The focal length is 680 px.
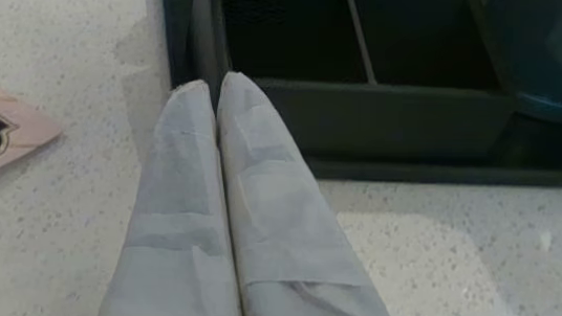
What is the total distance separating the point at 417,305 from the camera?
35.4 centimetres

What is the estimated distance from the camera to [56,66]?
42.3cm

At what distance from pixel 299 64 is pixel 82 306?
197mm

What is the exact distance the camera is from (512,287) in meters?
0.379

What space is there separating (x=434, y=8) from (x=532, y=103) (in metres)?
0.098

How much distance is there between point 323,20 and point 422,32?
0.202ft

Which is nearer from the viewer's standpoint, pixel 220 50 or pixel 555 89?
pixel 220 50

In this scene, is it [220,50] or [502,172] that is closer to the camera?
[220,50]

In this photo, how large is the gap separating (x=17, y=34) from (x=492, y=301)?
329mm

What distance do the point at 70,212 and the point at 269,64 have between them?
0.497ft

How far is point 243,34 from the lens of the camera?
39.9cm

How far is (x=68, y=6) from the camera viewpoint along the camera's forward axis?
472 millimetres

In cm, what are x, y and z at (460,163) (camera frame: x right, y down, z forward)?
(9.9, 0.3, 41.6)

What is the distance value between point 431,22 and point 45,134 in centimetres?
23.4

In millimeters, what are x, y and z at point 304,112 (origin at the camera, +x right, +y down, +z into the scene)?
(10, -24, 362)

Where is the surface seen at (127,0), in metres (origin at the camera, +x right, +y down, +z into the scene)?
(-0.115, -0.118, 0.494)

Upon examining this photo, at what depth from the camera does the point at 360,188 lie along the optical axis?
0.403 m

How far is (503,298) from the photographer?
371mm

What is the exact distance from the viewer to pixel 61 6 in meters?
0.470

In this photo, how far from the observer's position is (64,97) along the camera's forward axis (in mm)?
404
